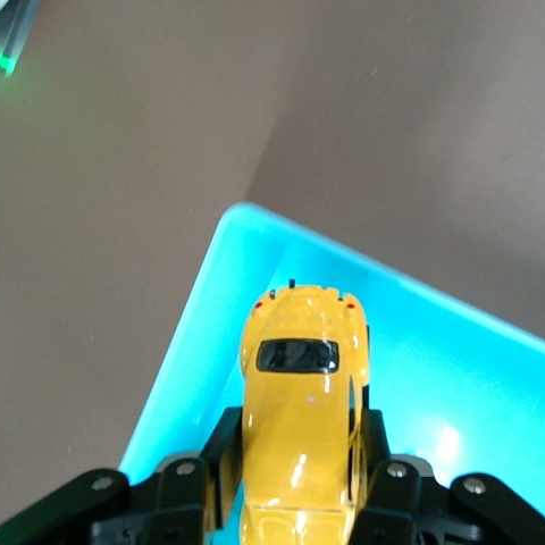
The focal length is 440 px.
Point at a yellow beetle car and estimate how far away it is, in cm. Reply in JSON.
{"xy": [304, 345], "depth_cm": 14.4}
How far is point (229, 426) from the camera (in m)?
0.142
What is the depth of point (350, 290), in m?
0.319
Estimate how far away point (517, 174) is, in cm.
29.7
